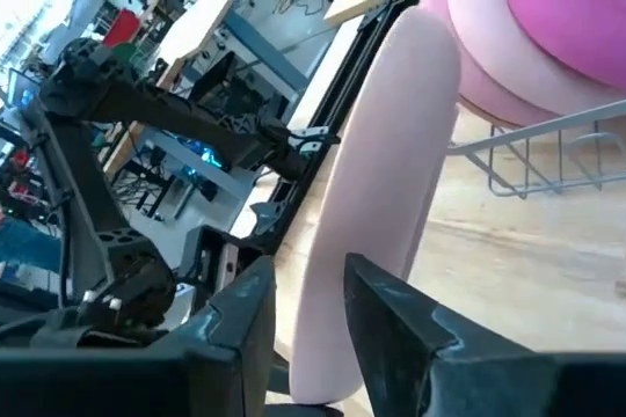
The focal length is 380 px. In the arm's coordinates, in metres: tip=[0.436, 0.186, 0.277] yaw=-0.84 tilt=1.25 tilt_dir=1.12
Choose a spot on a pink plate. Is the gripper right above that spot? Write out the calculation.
Pink plate: at (592, 34)
Spot straight below the gripper: (322, 274)
Error right in the image ≈ 0.118 m
Error up in the image ≈ 0.204 m
Image right, in the arm's axes = (cos(yaw), sin(yaw)) = (cos(-0.84), sin(-0.84)) = (0.667, -0.745)
Image up, in the arm's axes = (-sin(yaw), cos(yaw)) = (0.745, 0.667)
Move = error right × image right + error up × image up = 0.118 × (0.667, -0.745) + 0.204 × (0.745, 0.667) = (0.231, 0.048) m
New position = tip + move = (0.436, 0.186) + (0.231, 0.048) = (0.667, 0.234) m
Length of the move = √(0.231² + 0.048²) = 0.236 m
Lined up (within 0.02 m)? 0.236 ≥ 0.02, so no
